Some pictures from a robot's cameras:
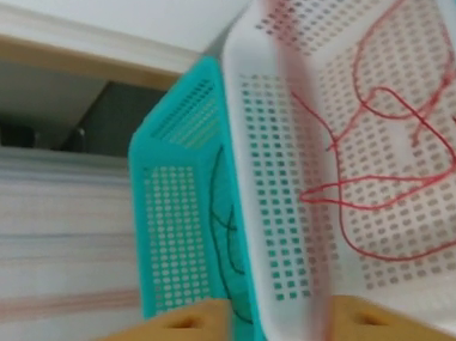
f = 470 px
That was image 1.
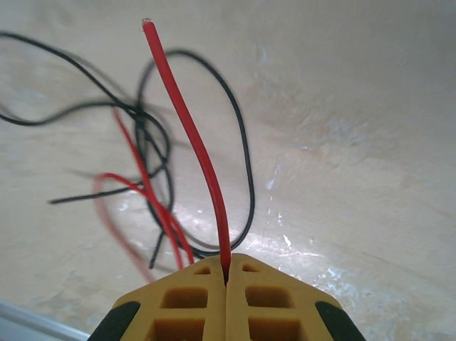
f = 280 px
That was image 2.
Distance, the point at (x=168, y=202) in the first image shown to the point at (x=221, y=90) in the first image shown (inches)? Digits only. 9.9
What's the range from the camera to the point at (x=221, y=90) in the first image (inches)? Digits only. 21.2
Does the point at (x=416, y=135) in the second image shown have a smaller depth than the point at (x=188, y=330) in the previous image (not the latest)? no
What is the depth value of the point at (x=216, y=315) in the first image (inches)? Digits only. 3.5
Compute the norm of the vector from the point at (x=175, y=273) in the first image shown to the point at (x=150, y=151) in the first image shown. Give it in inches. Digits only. 7.4
